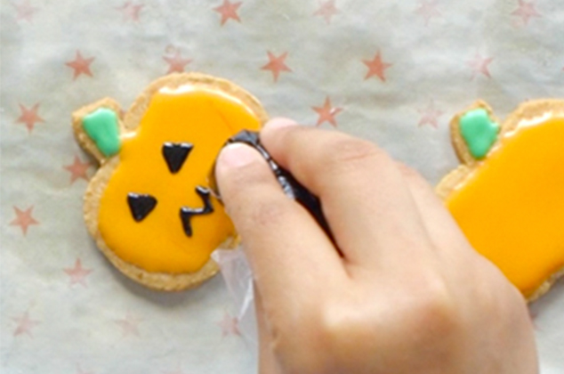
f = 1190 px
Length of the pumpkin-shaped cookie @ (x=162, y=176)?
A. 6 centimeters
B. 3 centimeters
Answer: A.
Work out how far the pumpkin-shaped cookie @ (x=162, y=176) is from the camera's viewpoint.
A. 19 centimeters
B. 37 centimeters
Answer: B.
